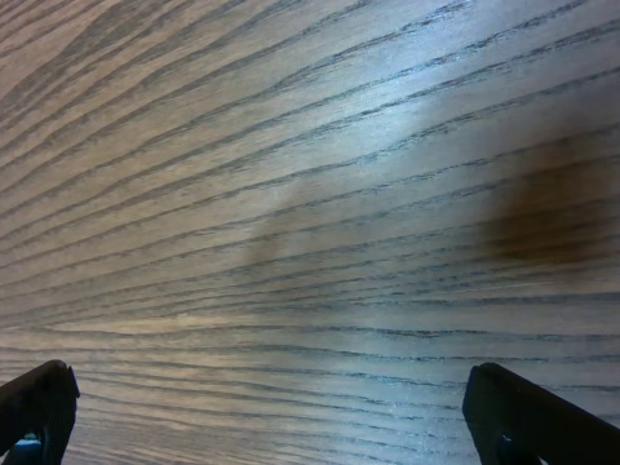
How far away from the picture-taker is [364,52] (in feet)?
0.403

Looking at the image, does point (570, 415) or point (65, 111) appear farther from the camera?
point (65, 111)

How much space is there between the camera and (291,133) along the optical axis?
0.136 metres

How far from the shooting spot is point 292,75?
0.429 ft

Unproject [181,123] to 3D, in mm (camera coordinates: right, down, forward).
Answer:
(-46, -39, 147)

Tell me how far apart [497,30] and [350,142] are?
0.047 meters

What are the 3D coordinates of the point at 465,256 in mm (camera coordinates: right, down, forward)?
(46, 7, 129)

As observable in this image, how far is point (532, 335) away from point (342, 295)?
0.057 meters

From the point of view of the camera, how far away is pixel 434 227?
0.425ft

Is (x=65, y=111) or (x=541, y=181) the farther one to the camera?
(x=65, y=111)

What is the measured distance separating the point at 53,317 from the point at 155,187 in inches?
3.85

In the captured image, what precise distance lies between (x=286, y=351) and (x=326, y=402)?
24 mm

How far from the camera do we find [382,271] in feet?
0.453

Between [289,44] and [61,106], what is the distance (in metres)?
0.102

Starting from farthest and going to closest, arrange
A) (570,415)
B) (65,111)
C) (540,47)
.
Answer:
(65,111)
(540,47)
(570,415)

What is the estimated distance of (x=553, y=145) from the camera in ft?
0.377

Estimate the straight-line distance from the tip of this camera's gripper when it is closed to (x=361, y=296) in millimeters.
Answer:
56

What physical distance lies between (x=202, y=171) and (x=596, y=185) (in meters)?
0.118

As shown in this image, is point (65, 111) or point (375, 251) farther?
point (65, 111)

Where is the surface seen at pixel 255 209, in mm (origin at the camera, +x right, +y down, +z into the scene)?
(-20, -8, 147)

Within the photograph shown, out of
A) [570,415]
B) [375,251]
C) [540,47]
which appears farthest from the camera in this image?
[375,251]

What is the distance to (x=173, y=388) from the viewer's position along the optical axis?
18.2cm

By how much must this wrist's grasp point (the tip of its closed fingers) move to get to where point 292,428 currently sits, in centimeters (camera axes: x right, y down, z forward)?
(0.2, 4.3, 7.1)

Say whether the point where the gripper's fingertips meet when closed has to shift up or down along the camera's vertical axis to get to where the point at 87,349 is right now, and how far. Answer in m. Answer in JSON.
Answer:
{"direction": "down", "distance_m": 0.023}

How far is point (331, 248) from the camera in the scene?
0.141 m

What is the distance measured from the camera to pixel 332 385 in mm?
155

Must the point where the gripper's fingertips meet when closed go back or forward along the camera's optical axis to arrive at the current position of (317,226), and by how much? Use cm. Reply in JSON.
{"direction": "forward", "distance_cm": 4.7}
